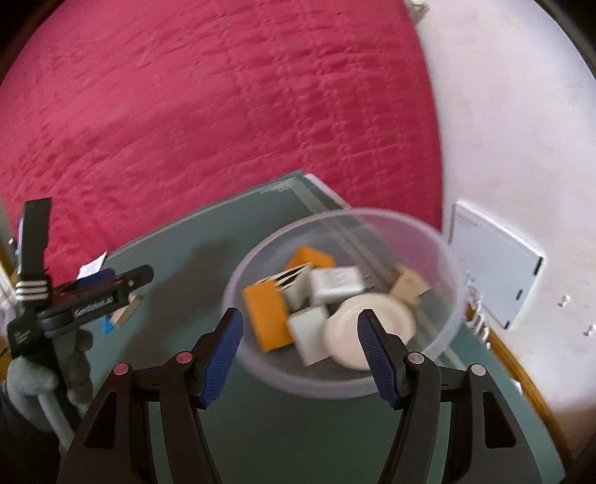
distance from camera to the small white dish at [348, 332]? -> 163 mm
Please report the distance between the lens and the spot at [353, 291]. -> 189 mm
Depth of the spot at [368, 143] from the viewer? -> 571 mm
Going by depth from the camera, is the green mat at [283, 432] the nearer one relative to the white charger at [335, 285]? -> Yes
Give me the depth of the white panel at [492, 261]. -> 567 mm
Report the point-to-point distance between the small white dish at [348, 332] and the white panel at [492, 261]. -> 731 mm
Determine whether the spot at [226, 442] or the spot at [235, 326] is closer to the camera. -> The spot at [235, 326]
